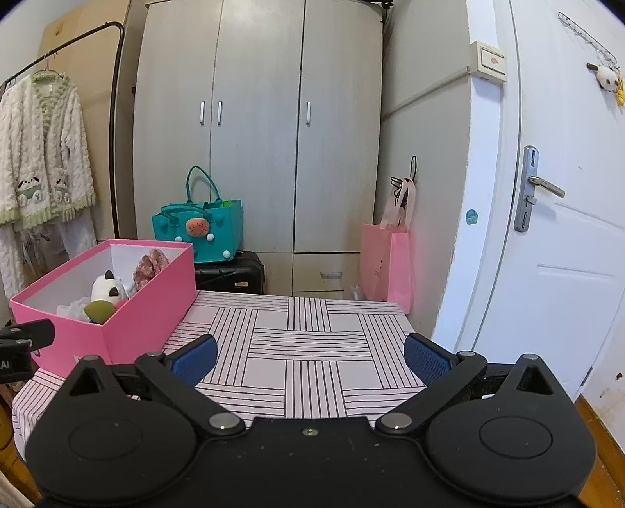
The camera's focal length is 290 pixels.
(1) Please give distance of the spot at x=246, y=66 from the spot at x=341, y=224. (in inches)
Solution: 31.8 inches.
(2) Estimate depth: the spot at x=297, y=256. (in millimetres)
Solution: 1291 millimetres.
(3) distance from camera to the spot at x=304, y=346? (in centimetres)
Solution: 43.2 centimetres.
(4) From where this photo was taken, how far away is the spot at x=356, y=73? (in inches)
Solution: 39.7 inches.
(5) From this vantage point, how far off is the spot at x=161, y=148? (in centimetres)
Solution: 101.5 centimetres.
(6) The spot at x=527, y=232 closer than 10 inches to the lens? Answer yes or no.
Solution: No.
